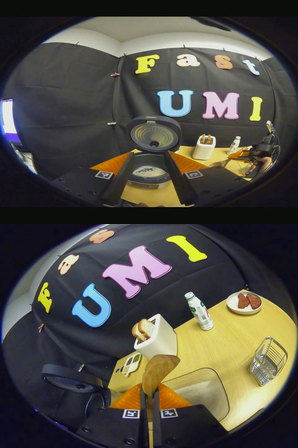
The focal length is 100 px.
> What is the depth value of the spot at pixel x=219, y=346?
30.3 cm.
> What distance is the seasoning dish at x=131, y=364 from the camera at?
59.2 cm.
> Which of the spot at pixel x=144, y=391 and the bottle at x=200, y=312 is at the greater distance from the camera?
The bottle at x=200, y=312.
